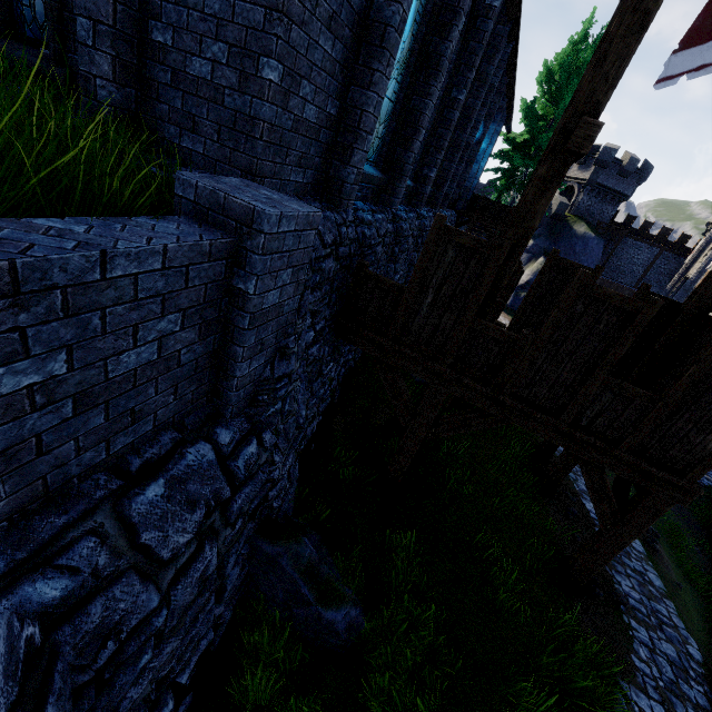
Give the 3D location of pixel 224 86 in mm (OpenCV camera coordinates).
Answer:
(-1460, -2987, 3941)

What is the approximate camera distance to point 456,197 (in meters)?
17.6

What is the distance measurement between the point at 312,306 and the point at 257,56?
2.91m

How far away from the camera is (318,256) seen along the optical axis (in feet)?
16.4

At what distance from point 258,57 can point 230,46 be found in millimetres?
360

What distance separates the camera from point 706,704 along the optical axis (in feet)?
19.9

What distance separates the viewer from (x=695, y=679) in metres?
6.40

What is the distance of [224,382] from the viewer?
3729 millimetres

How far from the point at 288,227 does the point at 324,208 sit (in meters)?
2.56

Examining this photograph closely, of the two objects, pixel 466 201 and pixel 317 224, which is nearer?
pixel 317 224

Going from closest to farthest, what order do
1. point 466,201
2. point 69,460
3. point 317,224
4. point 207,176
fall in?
point 69,460
point 207,176
point 317,224
point 466,201

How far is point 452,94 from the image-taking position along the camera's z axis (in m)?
9.59

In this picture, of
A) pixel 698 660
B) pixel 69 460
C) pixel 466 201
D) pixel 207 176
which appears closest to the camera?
pixel 69 460

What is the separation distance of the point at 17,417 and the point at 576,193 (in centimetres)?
4947

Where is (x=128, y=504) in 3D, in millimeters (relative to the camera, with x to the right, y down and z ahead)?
(-1790, 1168, 2801)

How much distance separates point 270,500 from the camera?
488 cm

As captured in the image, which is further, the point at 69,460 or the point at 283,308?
the point at 283,308

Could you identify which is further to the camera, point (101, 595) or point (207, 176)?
point (207, 176)

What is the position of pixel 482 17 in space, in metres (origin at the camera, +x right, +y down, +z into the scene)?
(3.13, -8.40, 8.83)

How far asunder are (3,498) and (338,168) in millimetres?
5402

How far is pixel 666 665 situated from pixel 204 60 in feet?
38.1

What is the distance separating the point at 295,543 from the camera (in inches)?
190

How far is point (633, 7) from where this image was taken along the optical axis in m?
3.88
